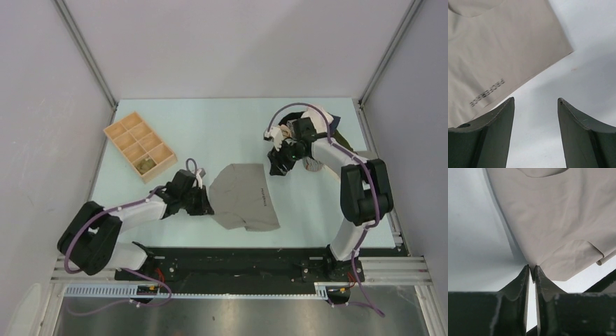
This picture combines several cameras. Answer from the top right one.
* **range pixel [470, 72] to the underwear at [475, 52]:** 3.3 cm
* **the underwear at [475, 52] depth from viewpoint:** 21.6 cm
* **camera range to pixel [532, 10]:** 19.0 cm
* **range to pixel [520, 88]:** 20.9 cm
